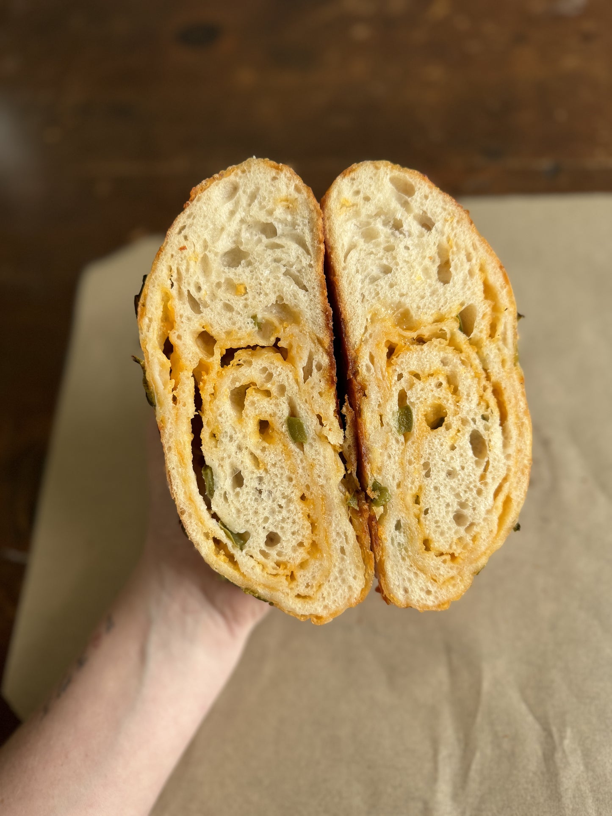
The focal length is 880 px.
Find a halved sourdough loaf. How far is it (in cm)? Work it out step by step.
Location: (256, 393)
Edge pixels: (220, 175), (291, 612)
Size in pixels = √((291 − 220)² + (612 − 175)²) = 443 px
Real size ≈ 15.5 cm
Depth = focal length × real size ÷ size in pixels = 880 × 15.5 ÷ 443 = 30.8 cm
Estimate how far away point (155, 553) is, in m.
0.38
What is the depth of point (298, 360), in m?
0.31
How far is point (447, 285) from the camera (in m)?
0.31
